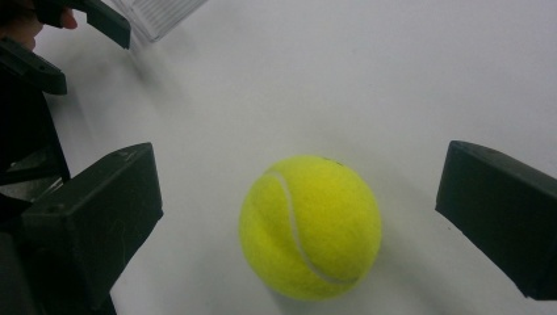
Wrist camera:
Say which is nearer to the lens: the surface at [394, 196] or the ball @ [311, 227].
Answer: The ball @ [311, 227].
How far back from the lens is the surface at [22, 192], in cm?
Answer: 129.0 cm.
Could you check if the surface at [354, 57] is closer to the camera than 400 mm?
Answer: Yes.
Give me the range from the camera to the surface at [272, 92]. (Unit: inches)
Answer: 8.7 in.
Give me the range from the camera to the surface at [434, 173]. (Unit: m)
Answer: 0.159 m.
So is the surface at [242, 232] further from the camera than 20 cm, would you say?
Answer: No.
